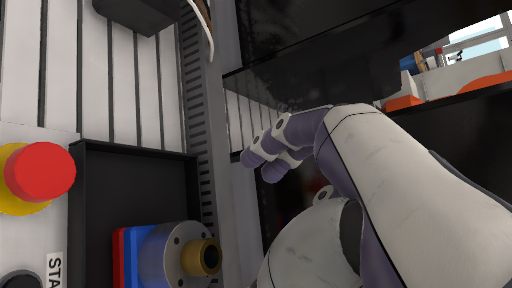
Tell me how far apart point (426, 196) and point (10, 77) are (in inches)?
11.10

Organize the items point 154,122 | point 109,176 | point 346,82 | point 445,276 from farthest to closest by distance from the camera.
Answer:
1. point 346,82
2. point 154,122
3. point 109,176
4. point 445,276

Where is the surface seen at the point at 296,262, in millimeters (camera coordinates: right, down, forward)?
(12, 35, 100)

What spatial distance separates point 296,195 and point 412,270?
0.295 meters

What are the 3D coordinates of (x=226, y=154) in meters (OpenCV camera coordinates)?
(-0.033, 0.012, 0.378)

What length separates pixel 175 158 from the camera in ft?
1.170

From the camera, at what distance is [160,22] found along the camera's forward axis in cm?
33.9

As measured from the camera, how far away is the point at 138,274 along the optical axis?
261mm

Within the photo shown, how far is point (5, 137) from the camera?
0.233 metres

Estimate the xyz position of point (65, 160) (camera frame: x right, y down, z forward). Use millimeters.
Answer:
(-129, 11, 228)

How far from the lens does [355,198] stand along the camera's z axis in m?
0.100

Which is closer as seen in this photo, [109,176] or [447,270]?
[447,270]

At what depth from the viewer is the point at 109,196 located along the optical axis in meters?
0.288

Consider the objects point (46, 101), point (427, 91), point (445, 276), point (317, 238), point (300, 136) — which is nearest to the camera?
point (445, 276)

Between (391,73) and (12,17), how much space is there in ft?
1.477

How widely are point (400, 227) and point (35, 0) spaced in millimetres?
320

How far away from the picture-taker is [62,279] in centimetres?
24.4

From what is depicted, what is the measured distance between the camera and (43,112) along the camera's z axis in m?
0.263

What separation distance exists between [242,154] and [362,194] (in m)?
0.125

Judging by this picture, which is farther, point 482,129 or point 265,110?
point 265,110

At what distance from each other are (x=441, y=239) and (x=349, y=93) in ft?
1.667

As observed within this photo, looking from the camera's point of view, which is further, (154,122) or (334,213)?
(154,122)

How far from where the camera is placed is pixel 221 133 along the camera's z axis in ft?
1.244
